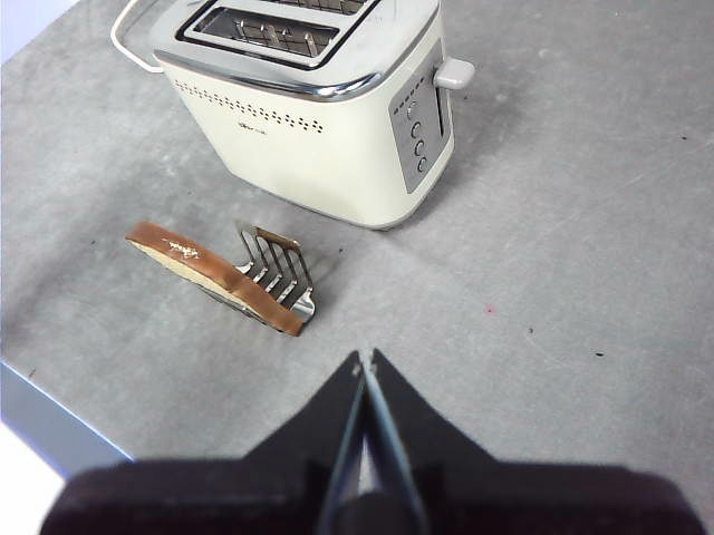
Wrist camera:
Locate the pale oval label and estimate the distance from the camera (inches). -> The camera can't see the pale oval label from here.
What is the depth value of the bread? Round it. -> I'd estimate 14 inches.
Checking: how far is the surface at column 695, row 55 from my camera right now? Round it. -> 21 inches or so.
